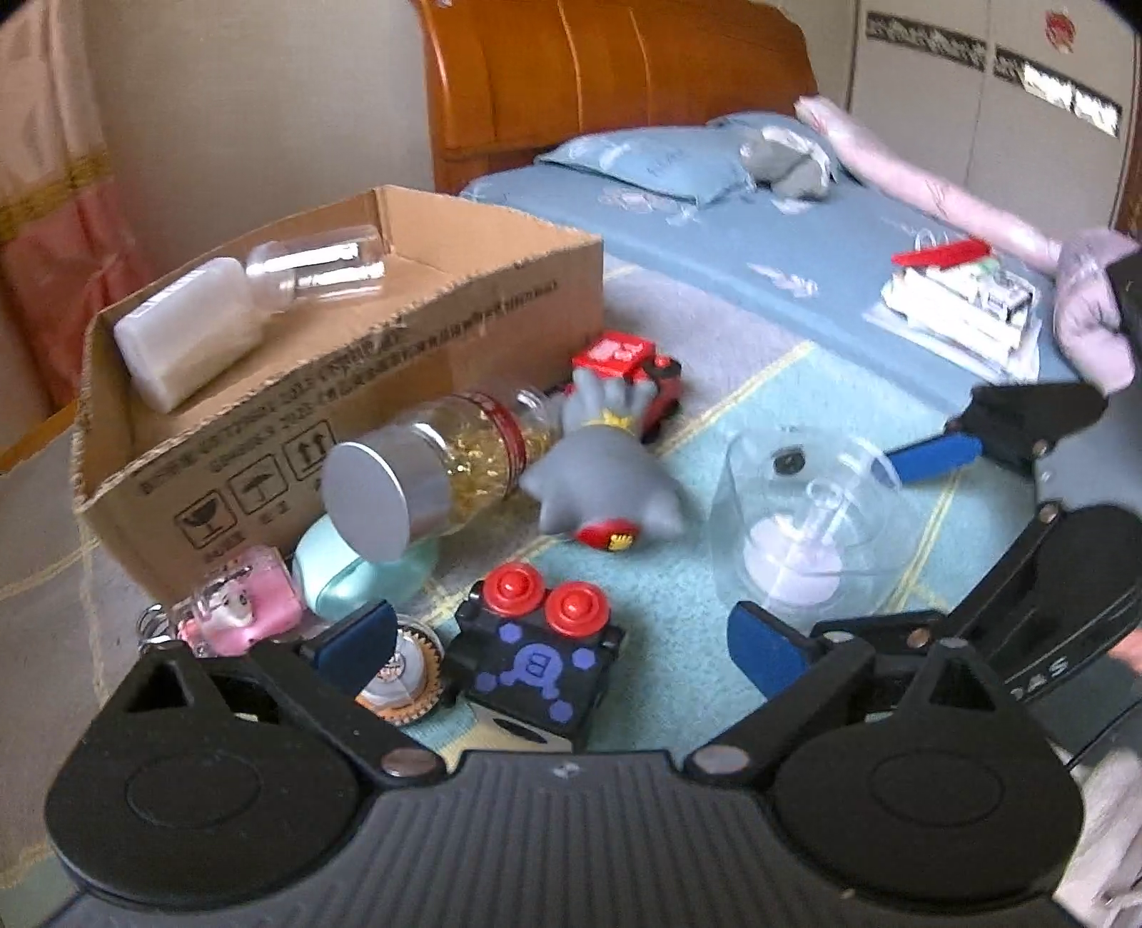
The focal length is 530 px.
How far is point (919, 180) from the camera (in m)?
1.056
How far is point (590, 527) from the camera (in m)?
0.178
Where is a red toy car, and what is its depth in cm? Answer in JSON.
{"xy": [624, 355], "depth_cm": 25.5}
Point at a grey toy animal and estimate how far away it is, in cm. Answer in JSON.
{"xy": [600, 487], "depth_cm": 17.9}
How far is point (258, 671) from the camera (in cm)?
7.9
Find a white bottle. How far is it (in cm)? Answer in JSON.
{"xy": [196, 327], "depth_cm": 24.5}
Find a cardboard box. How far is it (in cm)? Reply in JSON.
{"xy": [489, 295], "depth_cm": 20.7}
